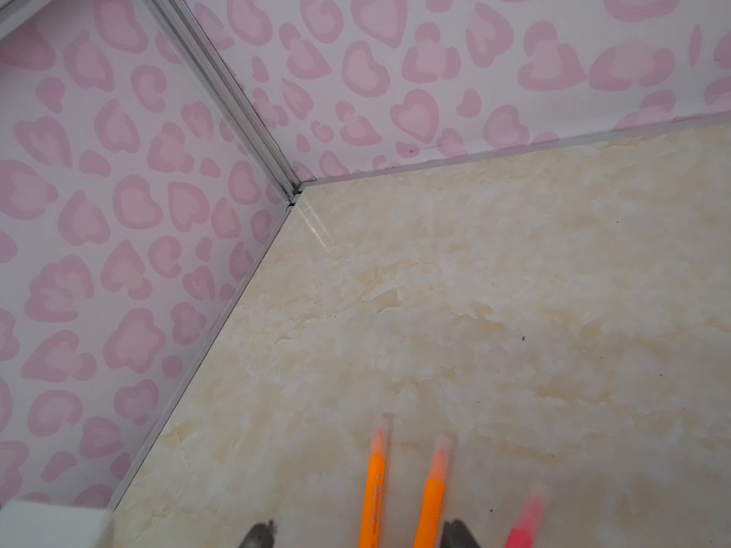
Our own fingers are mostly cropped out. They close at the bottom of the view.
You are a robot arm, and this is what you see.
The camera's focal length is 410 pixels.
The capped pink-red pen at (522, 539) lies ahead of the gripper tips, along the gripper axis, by 0.12 m.
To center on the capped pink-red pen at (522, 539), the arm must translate right.
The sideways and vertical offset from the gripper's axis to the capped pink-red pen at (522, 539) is 0.12 m right and 0.17 m down.
